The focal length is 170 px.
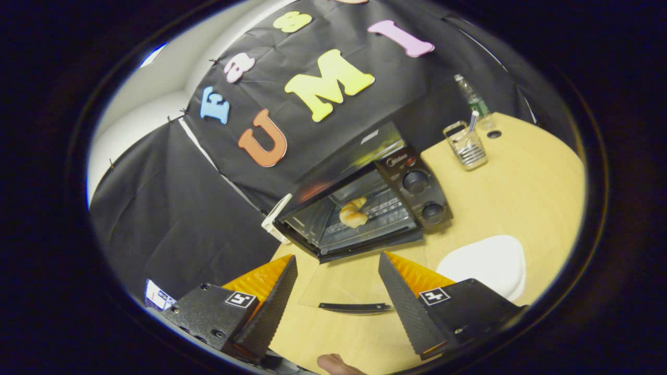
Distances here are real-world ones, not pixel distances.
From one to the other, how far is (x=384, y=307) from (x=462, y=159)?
398 millimetres

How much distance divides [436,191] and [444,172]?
0.252 m

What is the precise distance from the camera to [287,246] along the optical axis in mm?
721

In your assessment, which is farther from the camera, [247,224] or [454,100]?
[247,224]

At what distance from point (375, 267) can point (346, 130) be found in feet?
1.990

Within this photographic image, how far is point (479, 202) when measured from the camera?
0.822 ft

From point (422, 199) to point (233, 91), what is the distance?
1.101m

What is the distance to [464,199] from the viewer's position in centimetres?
29.0

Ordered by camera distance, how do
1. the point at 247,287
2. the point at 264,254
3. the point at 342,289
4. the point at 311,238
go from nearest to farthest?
the point at 247,287, the point at 342,289, the point at 311,238, the point at 264,254

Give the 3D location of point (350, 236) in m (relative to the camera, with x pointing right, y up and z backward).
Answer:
(0.039, -0.125, -0.396)

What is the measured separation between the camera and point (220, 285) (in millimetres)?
785

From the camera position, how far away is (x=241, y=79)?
649 mm

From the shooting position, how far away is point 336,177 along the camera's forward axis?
0.940 feet

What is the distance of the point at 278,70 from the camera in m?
0.606

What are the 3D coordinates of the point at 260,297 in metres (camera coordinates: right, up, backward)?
(-0.043, -0.071, -0.073)

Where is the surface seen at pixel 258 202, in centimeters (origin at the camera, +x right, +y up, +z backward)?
(-50.4, -9.0, -103.9)

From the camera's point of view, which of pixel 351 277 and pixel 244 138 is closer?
pixel 351 277

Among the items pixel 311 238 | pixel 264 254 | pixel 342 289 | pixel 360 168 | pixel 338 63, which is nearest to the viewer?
pixel 360 168

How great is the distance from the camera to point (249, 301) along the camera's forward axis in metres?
0.061

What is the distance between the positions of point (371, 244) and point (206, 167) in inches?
43.88

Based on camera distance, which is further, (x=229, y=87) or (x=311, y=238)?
(x=229, y=87)

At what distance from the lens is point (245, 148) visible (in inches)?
33.64

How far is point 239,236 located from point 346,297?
3.060ft
